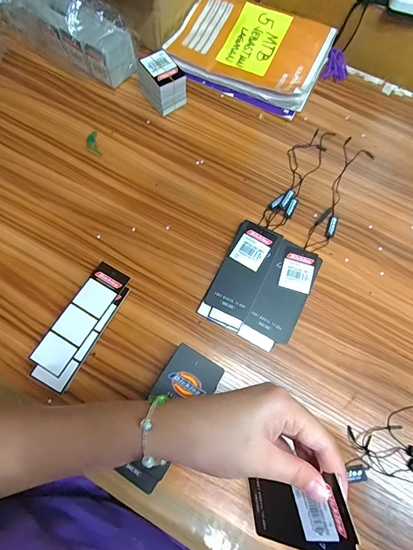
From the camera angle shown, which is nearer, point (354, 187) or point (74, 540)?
point (74, 540)

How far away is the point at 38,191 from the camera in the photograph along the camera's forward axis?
0.43 meters

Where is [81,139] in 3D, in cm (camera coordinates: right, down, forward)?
(-15.9, -17.1, 44.4)

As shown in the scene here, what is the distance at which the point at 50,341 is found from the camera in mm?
348

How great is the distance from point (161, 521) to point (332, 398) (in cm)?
19.8

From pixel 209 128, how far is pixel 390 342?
0.34 metres

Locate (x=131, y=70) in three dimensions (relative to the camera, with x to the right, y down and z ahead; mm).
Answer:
(-102, -280, 478)

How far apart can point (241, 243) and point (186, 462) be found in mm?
238

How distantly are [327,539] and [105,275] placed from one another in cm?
29.1

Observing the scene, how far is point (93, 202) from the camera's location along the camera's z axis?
0.42 meters

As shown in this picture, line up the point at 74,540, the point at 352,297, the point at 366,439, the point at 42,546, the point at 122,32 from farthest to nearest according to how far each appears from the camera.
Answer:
the point at 122,32, the point at 352,297, the point at 366,439, the point at 74,540, the point at 42,546

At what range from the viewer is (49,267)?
0.38 meters

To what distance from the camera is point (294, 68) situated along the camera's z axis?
1.562ft

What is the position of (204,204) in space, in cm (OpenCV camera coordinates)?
(-0.2, -8.5, 42.4)

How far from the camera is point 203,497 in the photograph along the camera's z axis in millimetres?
317

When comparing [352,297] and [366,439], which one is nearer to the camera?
[366,439]

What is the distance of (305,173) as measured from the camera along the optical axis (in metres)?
0.44

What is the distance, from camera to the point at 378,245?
410 mm

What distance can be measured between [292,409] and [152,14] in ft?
1.63

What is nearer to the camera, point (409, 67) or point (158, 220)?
point (158, 220)

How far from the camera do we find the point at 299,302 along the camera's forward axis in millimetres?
383

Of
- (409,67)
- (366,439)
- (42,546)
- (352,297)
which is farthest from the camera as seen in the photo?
(409,67)

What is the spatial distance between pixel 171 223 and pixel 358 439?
300 mm
